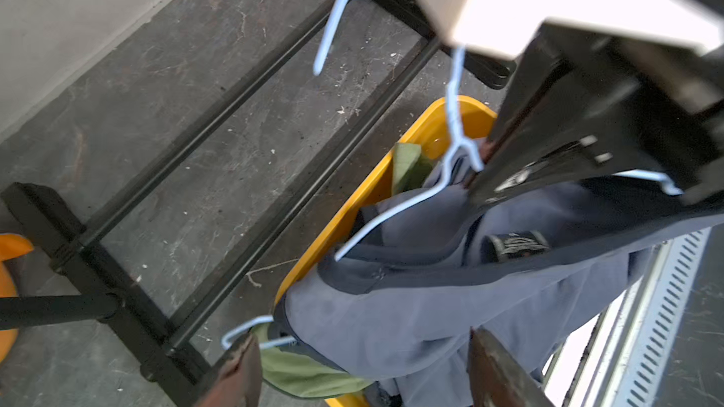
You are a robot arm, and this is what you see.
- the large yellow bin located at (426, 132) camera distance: 0.461 m
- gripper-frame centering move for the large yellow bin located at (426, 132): Right by 0.086 m; down by 0.084 m
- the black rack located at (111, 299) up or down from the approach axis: Down
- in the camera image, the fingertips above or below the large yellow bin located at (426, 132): Below
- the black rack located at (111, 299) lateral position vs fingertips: Left by 0.271 m
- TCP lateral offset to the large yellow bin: Right by 0.086 m
